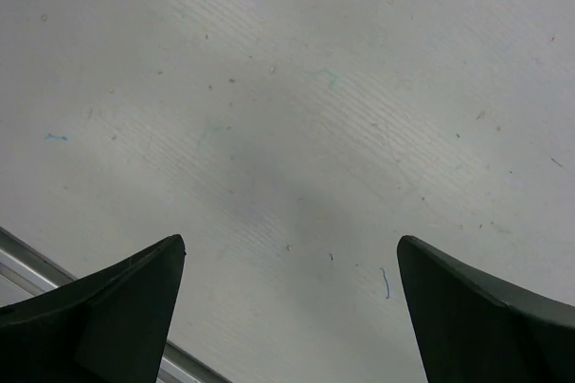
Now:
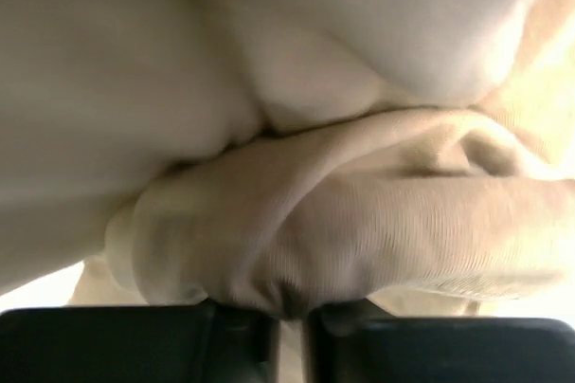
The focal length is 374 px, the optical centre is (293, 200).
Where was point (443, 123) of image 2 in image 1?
out of view
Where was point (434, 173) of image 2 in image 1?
out of view
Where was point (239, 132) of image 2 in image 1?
out of view
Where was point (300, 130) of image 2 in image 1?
out of view
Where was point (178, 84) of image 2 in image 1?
out of view
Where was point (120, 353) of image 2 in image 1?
on the gripper
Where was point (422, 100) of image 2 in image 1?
out of view
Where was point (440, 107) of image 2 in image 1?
out of view
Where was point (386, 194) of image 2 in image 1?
out of view
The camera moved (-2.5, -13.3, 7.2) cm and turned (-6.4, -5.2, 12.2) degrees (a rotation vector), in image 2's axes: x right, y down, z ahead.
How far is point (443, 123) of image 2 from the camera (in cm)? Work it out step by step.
Match in image 1: out of view, so can't triangulate
Estimated depth ≈ 9.0 cm
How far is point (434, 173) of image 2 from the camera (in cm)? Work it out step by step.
Match in image 1: out of view, so can't triangulate
Estimated depth ≈ 9.2 cm
